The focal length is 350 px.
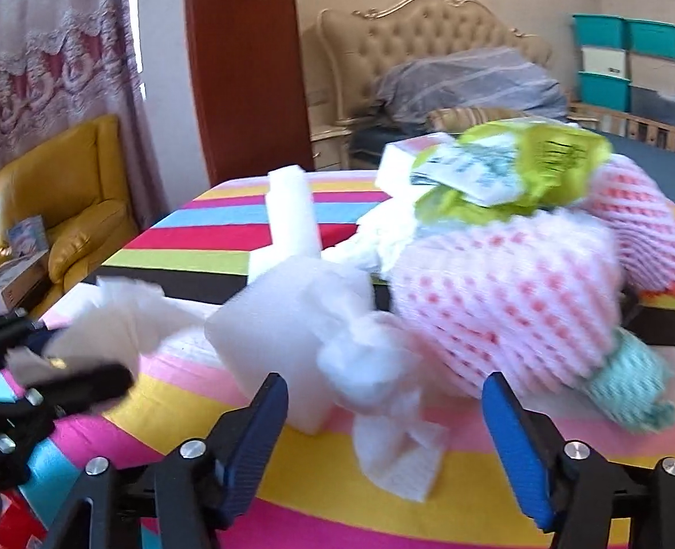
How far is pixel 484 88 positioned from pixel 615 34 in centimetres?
206.1

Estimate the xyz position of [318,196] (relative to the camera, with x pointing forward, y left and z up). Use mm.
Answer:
(477, 27, 106)

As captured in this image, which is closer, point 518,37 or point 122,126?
point 122,126

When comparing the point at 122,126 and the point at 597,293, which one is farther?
the point at 122,126

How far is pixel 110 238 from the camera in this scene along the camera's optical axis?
108.6cm

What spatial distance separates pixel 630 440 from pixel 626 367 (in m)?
0.040

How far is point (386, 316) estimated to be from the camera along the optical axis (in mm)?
130

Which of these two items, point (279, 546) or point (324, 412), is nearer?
point (279, 546)

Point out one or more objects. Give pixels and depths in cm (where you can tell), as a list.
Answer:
- smaller teal net (633, 383)
- crinkly yellow-green plastic wrapper (519, 172): 13.8 cm
- white foam block (272, 338): 14.5 cm
- twisted white tissue scrap (387, 400): 12.3 cm
- pink foam fruit net (513, 302)

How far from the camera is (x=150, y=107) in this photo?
1.324 metres

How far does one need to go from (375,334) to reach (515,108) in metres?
2.053

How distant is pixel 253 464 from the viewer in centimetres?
8.1

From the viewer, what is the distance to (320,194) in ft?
1.579

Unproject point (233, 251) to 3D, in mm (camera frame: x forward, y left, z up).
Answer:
(366, 111, 25)

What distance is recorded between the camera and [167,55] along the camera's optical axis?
3.960 ft

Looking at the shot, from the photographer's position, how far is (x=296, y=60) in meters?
0.737

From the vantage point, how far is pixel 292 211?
276 millimetres
